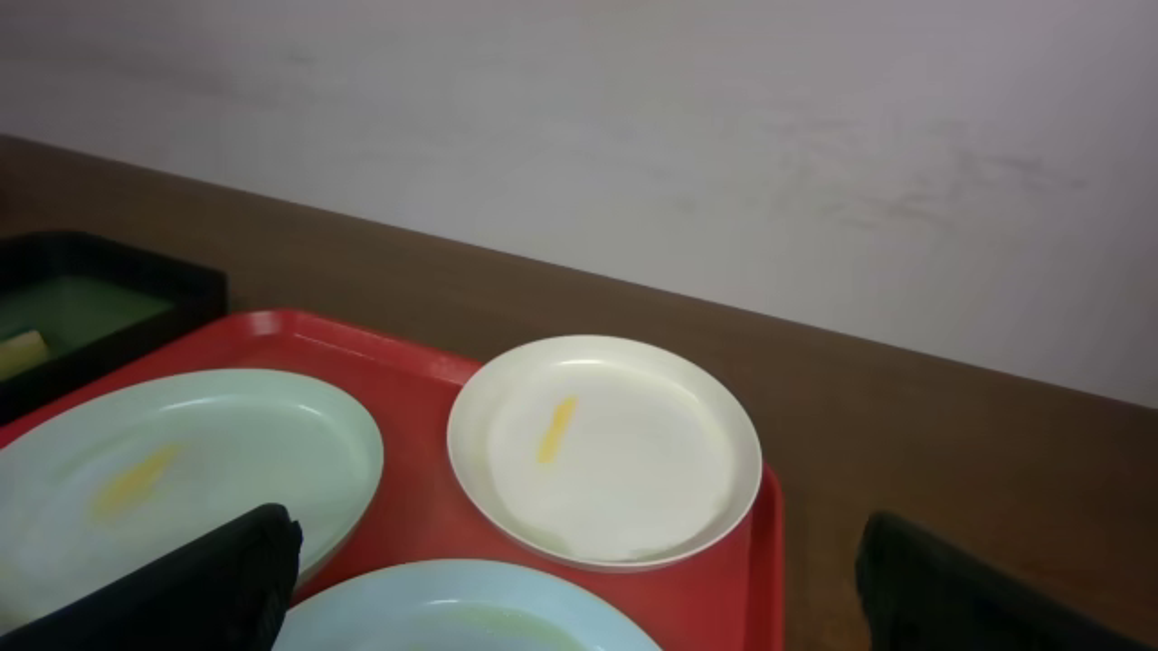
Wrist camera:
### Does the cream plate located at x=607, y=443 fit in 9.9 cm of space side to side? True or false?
False.

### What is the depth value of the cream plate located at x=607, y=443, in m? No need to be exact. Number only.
0.38

